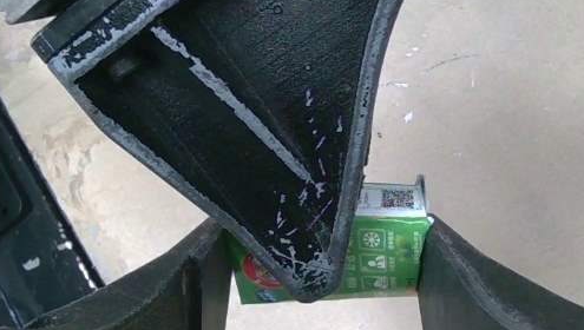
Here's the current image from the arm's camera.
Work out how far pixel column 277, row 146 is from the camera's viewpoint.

0.110 metres

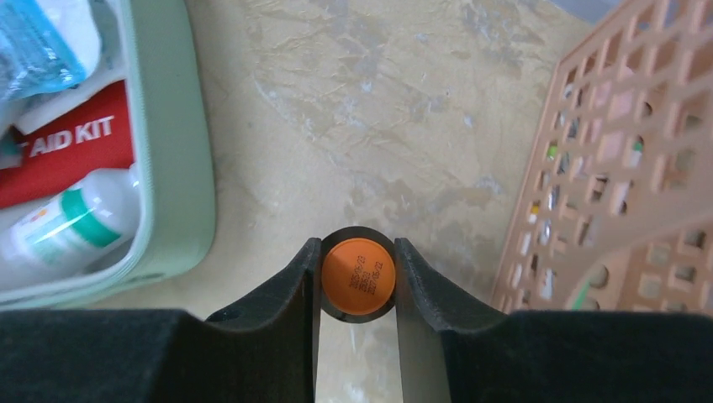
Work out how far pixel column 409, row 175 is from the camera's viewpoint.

0.254 metres

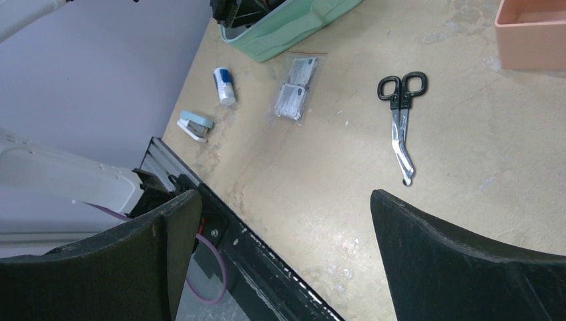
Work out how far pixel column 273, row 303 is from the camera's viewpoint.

0.444 metres

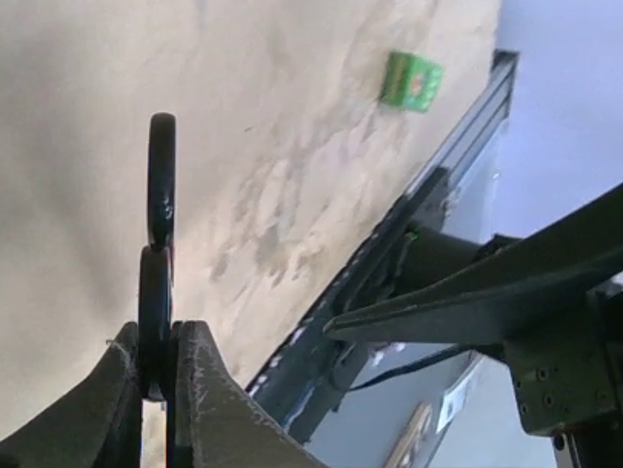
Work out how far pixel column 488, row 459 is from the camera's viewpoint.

1.117 metres

